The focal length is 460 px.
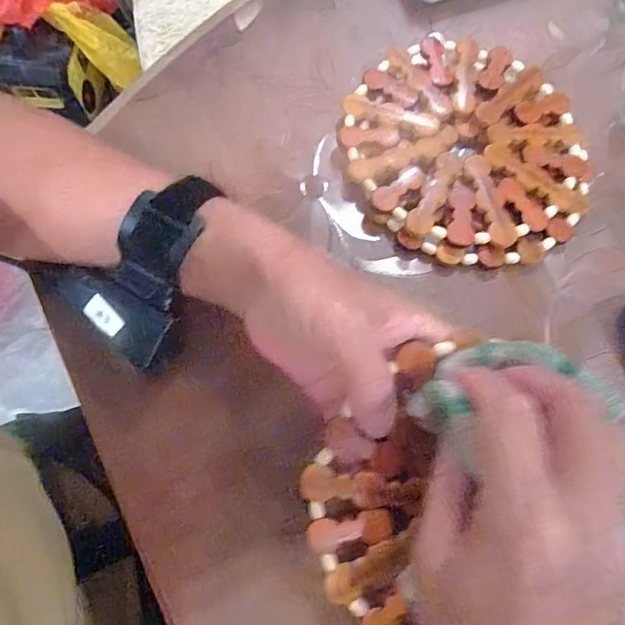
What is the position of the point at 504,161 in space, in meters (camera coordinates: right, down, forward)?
(0.127, -0.101, 0.315)

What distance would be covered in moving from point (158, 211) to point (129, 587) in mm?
320

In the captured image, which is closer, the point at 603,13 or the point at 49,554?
the point at 49,554

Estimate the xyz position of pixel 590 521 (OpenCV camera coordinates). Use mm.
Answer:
(88, 66, 148)

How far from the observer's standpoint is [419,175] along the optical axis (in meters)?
0.31

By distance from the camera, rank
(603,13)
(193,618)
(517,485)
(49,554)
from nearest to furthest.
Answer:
(517,485) → (193,618) → (49,554) → (603,13)

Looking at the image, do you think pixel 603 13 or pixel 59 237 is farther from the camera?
pixel 603 13

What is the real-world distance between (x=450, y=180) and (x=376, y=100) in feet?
0.26

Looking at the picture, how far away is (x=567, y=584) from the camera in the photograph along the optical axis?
14.2 cm

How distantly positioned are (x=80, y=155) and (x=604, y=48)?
1.289 ft

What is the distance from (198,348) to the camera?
10.25 inches

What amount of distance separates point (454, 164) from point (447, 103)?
5.1cm

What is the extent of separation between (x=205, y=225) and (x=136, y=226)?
1.37 inches

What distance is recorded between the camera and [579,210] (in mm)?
315

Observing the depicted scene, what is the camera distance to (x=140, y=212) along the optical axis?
226 mm

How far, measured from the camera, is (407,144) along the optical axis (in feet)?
1.04

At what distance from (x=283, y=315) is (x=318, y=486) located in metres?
0.09

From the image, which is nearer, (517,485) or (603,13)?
(517,485)

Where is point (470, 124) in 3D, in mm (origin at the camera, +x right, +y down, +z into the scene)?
(109, -131, 327)

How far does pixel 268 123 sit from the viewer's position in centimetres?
33.3

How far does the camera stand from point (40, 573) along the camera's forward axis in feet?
0.90

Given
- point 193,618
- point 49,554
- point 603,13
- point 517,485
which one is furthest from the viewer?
point 603,13

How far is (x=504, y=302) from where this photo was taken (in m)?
0.30
